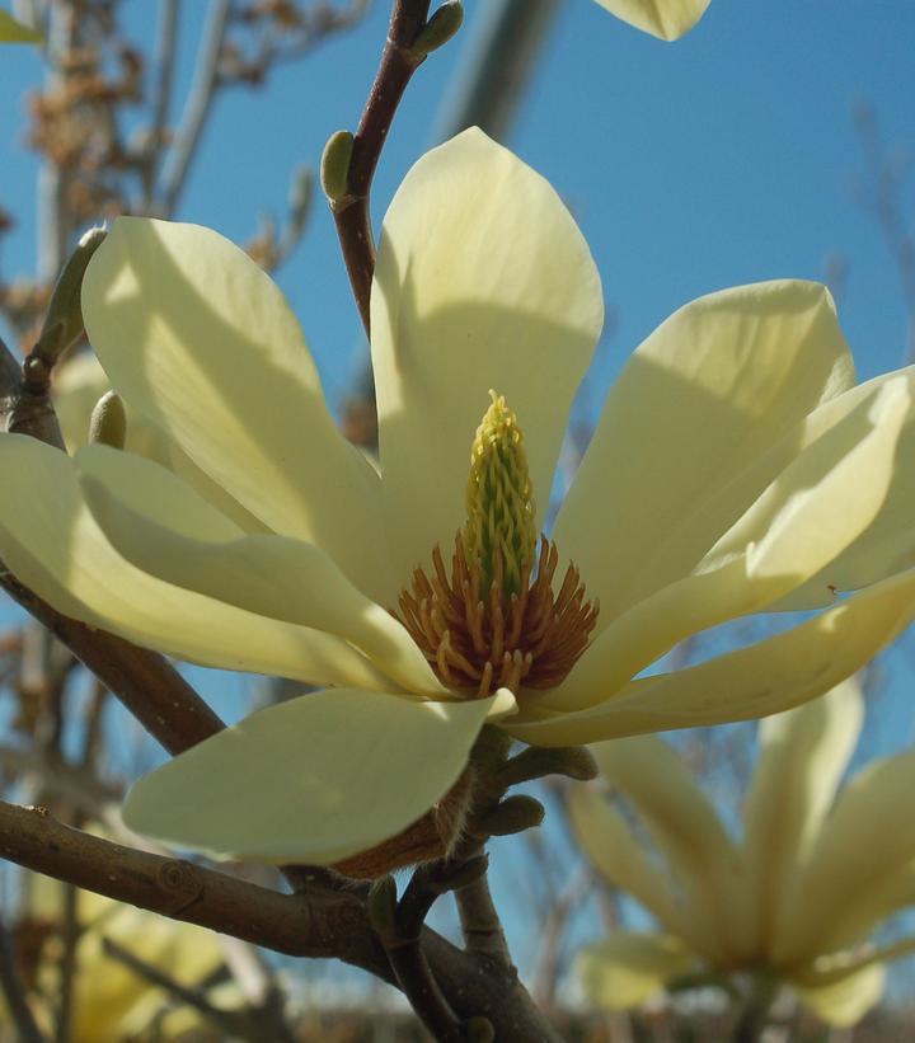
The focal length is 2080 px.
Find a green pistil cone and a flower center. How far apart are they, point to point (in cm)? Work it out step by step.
Green pistil cone: at (498, 499), depth: about 22.2 cm
Flower center: at (498, 582), depth: about 22.5 cm
Difference in the image plane: about 0.9 cm
Depth difference = 22.5 - 22.2 = 0.3 cm
Total distance = sqrt(difference in the image plane^2 + depth difference^2) = sqrt(0.9^2 + 0.3^2) = 0.9 cm
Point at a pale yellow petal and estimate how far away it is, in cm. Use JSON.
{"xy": [474, 327], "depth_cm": 23.1}
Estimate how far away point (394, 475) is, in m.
0.23
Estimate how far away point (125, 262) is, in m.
0.21
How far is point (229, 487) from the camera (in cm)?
21.5
